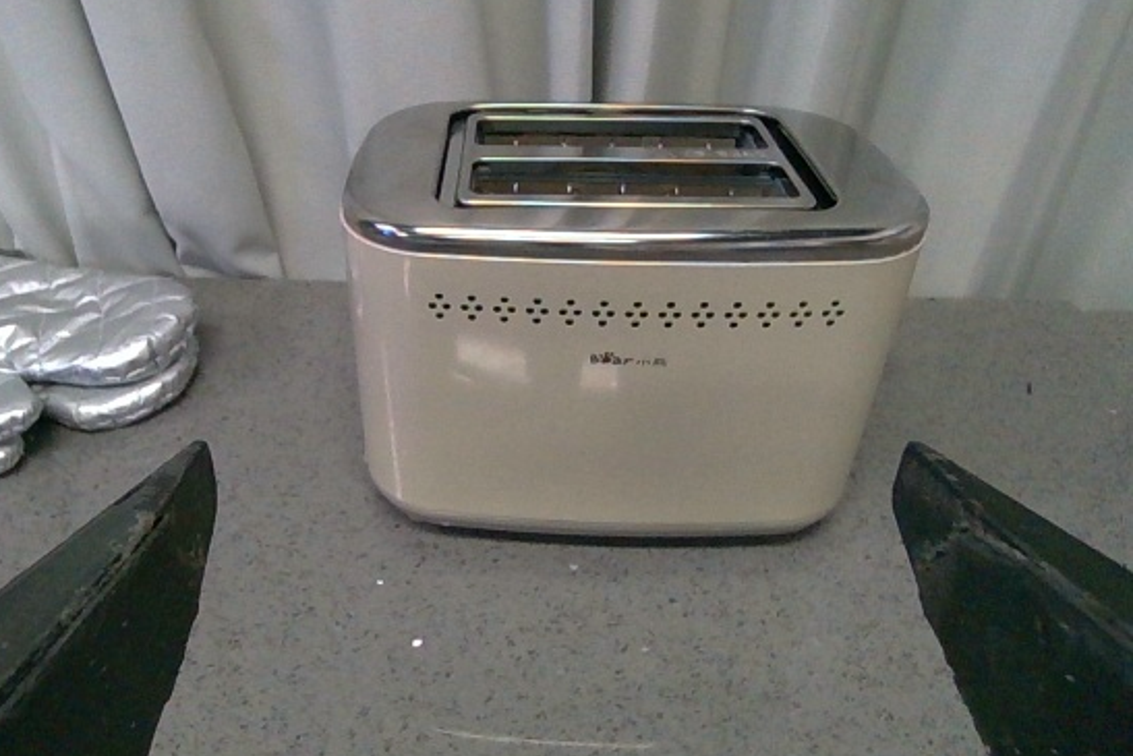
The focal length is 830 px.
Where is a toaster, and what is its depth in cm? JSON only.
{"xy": [624, 309], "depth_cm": 33.7}
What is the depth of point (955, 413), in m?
0.499
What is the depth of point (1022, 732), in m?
0.080
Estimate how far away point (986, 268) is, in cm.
60.8
